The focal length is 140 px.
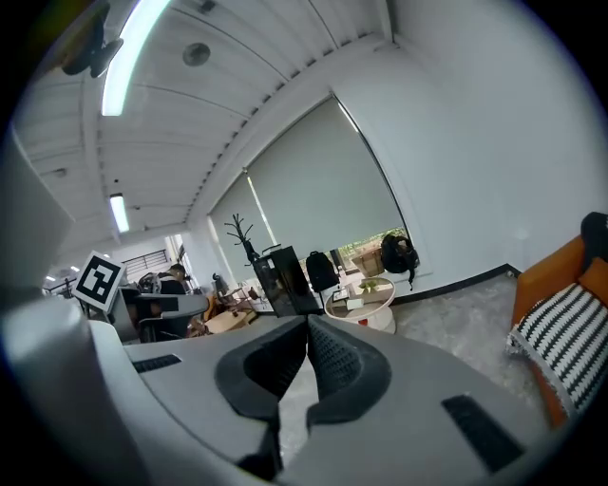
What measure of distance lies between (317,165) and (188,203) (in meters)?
3.484

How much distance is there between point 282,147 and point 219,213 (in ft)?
7.232

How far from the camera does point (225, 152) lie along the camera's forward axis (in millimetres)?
2175

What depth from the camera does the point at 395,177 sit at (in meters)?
1.196

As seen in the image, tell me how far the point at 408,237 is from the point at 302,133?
76.95 inches

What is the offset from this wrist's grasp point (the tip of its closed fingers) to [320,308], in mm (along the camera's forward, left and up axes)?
(1876, -200, -912)

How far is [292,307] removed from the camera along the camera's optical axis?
1630 millimetres

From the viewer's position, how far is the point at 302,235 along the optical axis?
2.116 metres

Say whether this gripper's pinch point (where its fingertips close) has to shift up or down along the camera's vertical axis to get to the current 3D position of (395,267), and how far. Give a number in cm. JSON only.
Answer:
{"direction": "down", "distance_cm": 19.3}

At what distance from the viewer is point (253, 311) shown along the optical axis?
108.10 inches

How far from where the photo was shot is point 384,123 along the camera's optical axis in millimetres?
1104

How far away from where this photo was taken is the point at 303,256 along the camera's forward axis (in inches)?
86.16

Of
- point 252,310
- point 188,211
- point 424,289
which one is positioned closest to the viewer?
point 424,289

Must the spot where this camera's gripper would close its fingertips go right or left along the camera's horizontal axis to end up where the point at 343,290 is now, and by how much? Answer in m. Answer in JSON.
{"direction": "right", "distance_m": 0.367}

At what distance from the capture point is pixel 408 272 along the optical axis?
131.0 centimetres

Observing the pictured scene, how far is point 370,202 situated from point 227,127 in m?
2.424

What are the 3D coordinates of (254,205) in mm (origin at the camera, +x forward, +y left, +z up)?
(2492, 978, 693)

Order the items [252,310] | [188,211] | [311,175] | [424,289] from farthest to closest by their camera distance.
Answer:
[188,211], [252,310], [311,175], [424,289]

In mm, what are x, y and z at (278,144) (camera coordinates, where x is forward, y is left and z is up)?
(1972, 449, 1551)

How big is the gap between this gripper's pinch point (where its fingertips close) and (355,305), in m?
1.042

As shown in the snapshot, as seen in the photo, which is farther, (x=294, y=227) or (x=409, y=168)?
(x=294, y=227)

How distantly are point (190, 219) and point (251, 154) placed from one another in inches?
118.90

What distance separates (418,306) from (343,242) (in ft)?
3.794

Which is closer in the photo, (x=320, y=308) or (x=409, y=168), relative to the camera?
(x=409, y=168)

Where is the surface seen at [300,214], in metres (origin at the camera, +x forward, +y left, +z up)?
(2.060, 0.098, 0.426)

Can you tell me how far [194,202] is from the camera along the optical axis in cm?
311.1

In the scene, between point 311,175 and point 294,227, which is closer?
point 311,175
